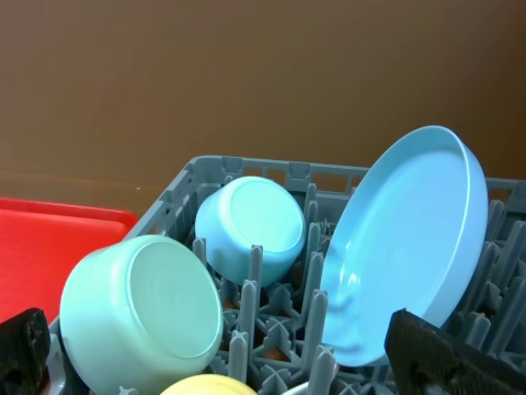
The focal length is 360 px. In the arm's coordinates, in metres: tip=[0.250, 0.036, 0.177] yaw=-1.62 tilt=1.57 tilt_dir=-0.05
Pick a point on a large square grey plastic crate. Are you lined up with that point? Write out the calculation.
Large square grey plastic crate: pixel (510, 318)
Going straight down, the gripper lands: below the picture
Offset right in the picture ≈ 0.277 m
Offset up in the picture ≈ 0.186 m
Picture right, in the arm's axes = (cos(yaw), sin(yaw)) = (cos(-1.62), sin(-1.62)) = (-0.049, -0.999)
Picture up, in the arm's axes = (-sin(yaw), cos(yaw)) = (0.999, -0.049)
Move = offset right · picture right + offset up · picture up = 0.277 · (-0.049, -0.999) + 0.186 · (0.999, -0.049) = (0.172, -0.286) m
Target = tip + move = (0.250, 0.036) + (0.172, -0.286) = (0.422, -0.250) m
Length of the move = √(0.172² + (-0.286)²) = 0.334 m
Lined up (within 0.02 m)? 0.334 ≥ 0.02, so no
